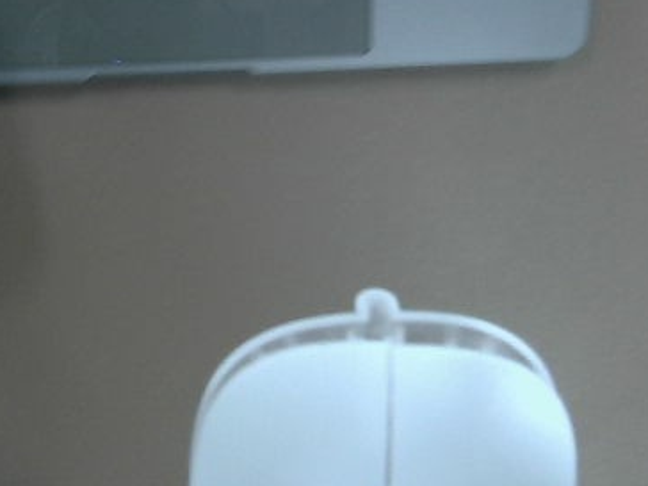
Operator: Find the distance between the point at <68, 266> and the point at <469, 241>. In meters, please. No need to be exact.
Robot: 0.15 meters
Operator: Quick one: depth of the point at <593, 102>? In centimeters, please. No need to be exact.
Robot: 32 centimeters
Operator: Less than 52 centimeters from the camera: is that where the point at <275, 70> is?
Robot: yes
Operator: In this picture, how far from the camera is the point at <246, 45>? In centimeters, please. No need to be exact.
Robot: 27 centimeters
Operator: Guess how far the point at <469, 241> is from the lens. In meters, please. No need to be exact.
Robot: 0.33 meters
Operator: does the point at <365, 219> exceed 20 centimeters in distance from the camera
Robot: yes
